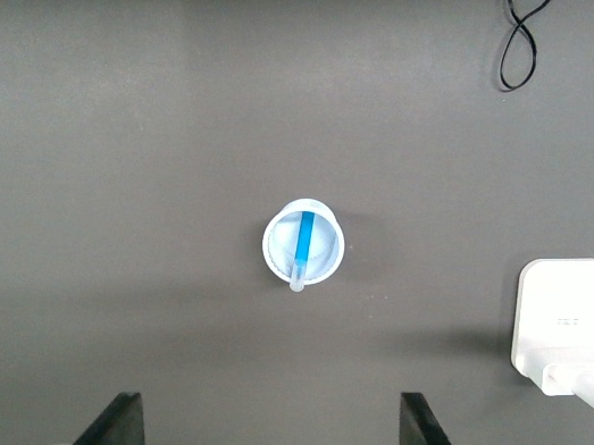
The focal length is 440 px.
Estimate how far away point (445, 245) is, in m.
0.58
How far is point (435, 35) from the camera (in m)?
0.52
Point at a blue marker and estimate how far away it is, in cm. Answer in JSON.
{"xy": [307, 218], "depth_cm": 50.5}
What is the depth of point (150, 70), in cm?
53.9
